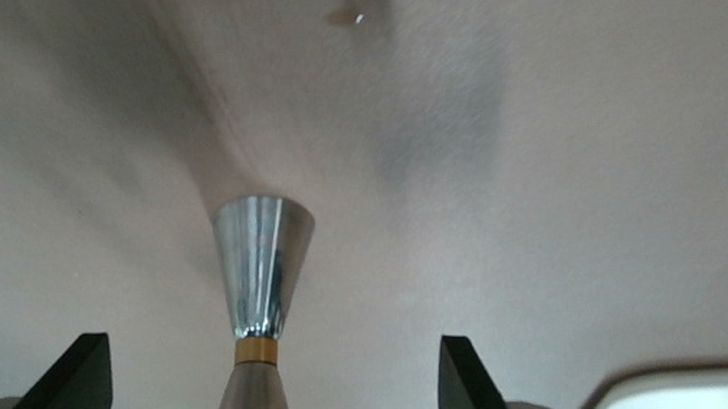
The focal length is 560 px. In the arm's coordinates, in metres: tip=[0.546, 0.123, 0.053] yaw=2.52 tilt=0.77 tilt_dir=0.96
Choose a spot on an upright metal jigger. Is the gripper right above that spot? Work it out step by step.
Upright metal jigger: pixel (259, 281)
Going straight down, the gripper lands at: (274, 368)
Gap right in the image ~ -0.007 m
Gap up in the image ~ -0.010 m (measured in the arm's xy plane; from this camera angle, the point appears above the landing spot)
Image right, in the arm's axes = (cos(yaw), sin(yaw)) = (cos(2.52), sin(2.52)) = (-0.813, 0.582)
Image up, in the arm's axes = (-sin(yaw), cos(yaw)) = (-0.582, -0.813)
Move = gap right * image right + gap up * image up = -0.007 * (-0.813, 0.582) + (-0.010) * (-0.582, -0.813) = (0.012, 0.004) m
New position = tip + move = (0.546, 0.123) + (0.012, 0.004) = (0.558, 0.127) m
Distance to move = sqrt(0.012**2 + 0.004**2) = 0.013 m
Lined up (within 0.02 m)? 0.013 < 0.02, so yes
